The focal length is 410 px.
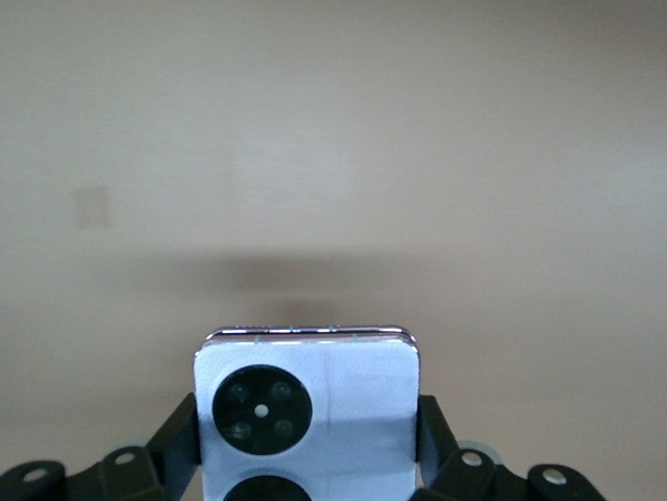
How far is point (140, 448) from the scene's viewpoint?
11.3 cm

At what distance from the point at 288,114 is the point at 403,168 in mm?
97

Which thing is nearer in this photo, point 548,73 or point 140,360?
point 140,360

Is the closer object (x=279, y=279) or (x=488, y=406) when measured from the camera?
(x=279, y=279)

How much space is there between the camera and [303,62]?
0.30 metres

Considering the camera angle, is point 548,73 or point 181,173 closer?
point 181,173

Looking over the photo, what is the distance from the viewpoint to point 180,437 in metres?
0.13

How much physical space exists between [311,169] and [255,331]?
0.624 ft

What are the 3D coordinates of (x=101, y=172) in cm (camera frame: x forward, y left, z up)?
(28.4, 16.7, 5.8)

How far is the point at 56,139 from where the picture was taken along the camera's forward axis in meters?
0.28

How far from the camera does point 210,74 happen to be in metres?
0.29

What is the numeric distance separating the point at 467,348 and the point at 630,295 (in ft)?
0.52

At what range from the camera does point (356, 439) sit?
0.14 meters

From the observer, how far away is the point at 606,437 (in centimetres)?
37.0

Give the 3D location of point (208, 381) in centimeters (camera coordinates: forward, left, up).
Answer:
(13.0, 4.1, -4.1)

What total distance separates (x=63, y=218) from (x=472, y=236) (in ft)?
1.01

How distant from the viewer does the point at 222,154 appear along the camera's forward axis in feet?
0.97

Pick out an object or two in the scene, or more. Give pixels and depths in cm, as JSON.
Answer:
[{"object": "lilac phone", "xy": [309, 412], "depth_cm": 13.1}]
